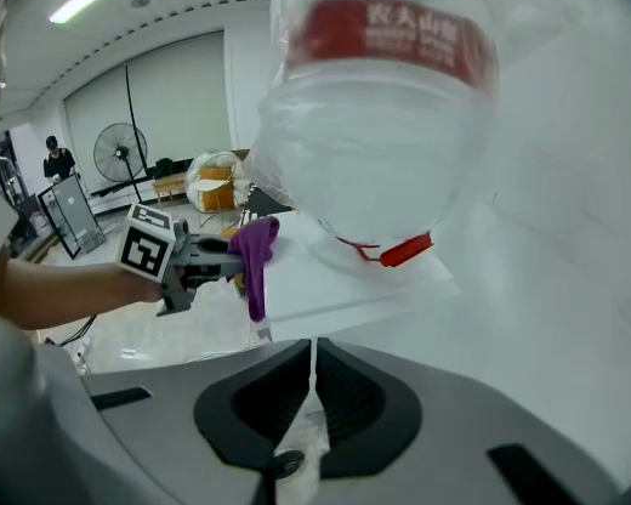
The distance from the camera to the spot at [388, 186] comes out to 14 centimeters.
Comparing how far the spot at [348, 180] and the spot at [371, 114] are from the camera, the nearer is the spot at [371, 114].
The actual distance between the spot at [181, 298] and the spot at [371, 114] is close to 32 centimeters.
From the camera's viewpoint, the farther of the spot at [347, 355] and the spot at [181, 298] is the spot at [181, 298].
